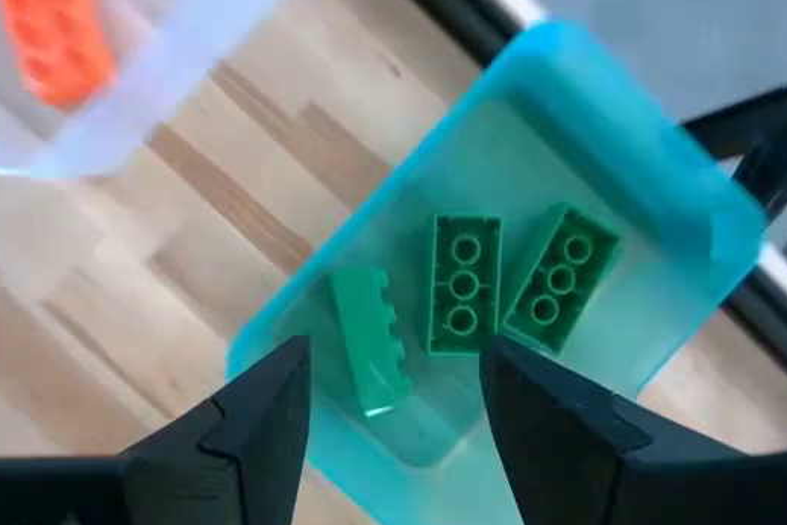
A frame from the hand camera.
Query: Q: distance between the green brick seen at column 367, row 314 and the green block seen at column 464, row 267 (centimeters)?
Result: 5.1 cm
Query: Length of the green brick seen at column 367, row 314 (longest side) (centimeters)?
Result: 6.3 cm
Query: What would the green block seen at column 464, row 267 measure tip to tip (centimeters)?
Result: 6.1 cm
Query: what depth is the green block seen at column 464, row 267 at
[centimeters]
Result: 22.5 cm
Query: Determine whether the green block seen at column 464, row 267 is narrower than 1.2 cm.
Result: no
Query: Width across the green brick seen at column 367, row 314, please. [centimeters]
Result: 2.0 cm
